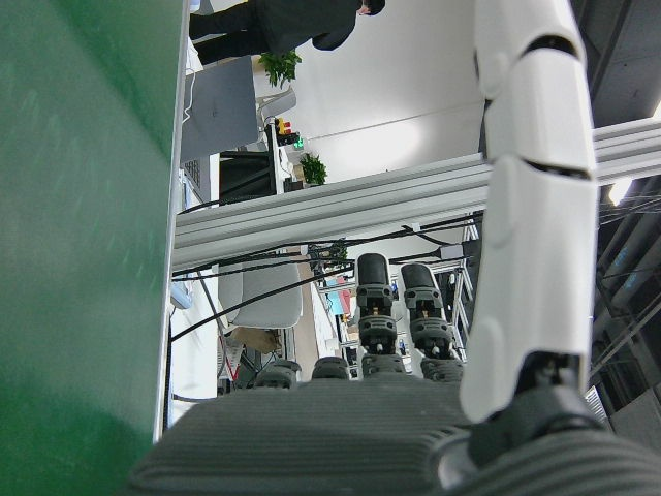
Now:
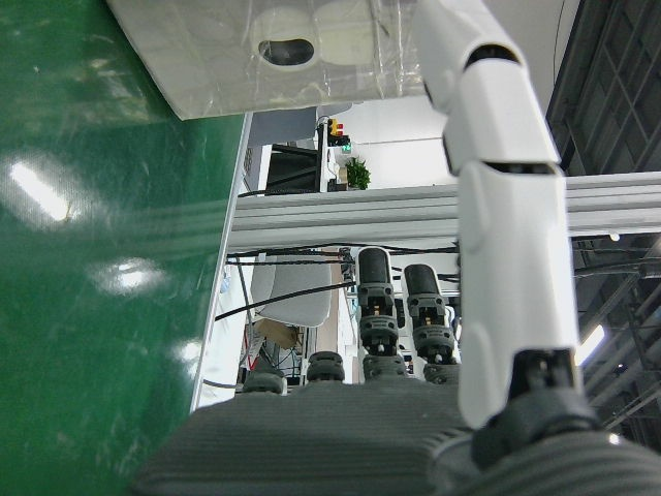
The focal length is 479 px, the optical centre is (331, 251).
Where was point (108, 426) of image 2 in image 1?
[63, 459]
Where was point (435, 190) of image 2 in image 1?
[372, 179]
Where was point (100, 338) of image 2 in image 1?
[40, 376]
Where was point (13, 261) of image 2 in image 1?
out of view
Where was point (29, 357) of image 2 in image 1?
out of view
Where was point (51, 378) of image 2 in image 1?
out of view
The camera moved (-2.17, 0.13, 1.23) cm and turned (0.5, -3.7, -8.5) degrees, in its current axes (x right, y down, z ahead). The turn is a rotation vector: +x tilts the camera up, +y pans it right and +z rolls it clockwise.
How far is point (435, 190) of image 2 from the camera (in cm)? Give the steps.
In image 1: (372, 179)
Lens distortion: small
With the camera's turn undone = (372, 179) rotated by (-0.5, 3.7, 8.5) degrees = (413, 192)
Shift in x = 413 - 435 = -22 px
Pixels from centre = 413 - 331 = 82 px
Depth = (focal length × move right - pixels from centre × move ahead) / shift = (479 × (-2.17) - 82 × 1.23) / (-22) = (-1039.43 - 100.86) / (-22) = -1140.29 / (-22) = 51.8 cm
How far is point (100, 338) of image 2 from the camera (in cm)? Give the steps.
In image 1: (40, 376)
Lens distortion: small
With the camera's turn undone = (40, 376) rotated by (-0.5, 3.7, 8.5) degrees = (65, 335)
Shift in x = 65 - 100 = -35 px
Pixels from centre = 65 - 331 = -266 px
Depth = (focal length × move right - pixels from centre × move ahead) / shift = (479 × (-2.17) - (-266) × 1.23) / (-35) = (-1039.43 - (-327.18)) / (-35) = -712.25 / (-35) = 20.4 cm
